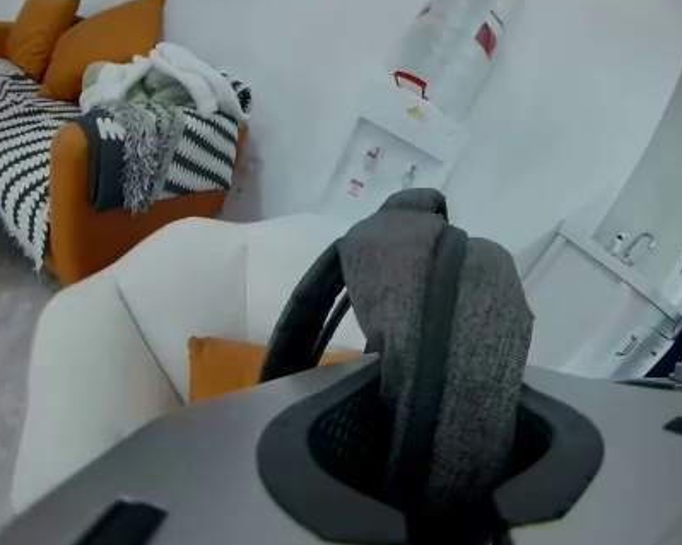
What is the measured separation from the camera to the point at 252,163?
923 mm

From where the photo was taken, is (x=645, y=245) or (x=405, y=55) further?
(x=645, y=245)

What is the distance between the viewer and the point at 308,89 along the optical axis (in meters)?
0.760

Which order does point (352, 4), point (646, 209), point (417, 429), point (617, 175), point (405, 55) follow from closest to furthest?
point (417, 429)
point (405, 55)
point (352, 4)
point (617, 175)
point (646, 209)

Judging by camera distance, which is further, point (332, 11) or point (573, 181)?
point (573, 181)

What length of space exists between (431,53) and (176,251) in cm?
70.5

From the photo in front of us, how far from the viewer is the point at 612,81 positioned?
0.488 meters

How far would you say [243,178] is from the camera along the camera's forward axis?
957 mm

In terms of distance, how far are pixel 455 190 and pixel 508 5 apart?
652 mm

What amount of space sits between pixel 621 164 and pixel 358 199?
1.254m

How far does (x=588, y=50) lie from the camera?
1.507 ft

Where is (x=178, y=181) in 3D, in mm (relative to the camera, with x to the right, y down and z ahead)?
(-391, -194, 571)

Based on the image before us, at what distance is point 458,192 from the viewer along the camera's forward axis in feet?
2.881

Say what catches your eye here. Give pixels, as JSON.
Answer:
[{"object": "orange sofa", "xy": [108, 228]}, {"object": "folded grey strap", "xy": [443, 304]}, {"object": "striped blanket", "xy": [5, 140]}, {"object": "white water dispenser", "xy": [407, 140]}]

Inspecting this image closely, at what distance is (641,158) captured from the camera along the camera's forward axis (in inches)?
24.65

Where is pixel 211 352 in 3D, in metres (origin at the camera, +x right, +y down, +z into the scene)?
(-0.202, 0.125, 0.402)

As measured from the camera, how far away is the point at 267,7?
2.046ft

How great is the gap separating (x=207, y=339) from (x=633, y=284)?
1.149m
